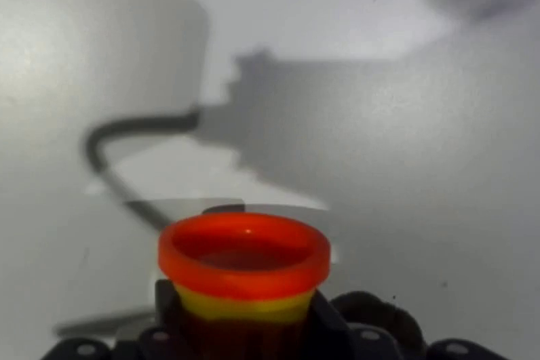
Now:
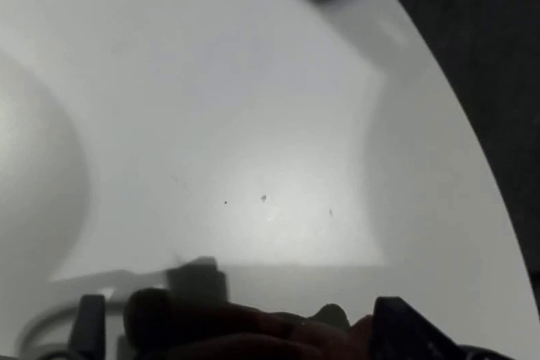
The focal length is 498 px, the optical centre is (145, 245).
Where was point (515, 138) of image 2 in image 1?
out of view
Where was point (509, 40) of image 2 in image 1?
out of view
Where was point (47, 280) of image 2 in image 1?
out of view
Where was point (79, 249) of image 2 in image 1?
out of view
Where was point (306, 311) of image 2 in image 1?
out of view
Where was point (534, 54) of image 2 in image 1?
out of view
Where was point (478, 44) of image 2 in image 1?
out of view
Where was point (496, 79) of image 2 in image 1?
out of view
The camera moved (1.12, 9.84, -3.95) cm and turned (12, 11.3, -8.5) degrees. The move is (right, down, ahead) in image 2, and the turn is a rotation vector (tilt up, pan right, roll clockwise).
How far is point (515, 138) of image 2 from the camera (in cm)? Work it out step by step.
In image 1: out of view, so can't triangulate
Depth by eye ≈ 116.6 cm
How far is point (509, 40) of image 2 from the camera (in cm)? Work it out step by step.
In image 1: out of view, so can't triangulate
Depth by eye ≈ 113.2 cm
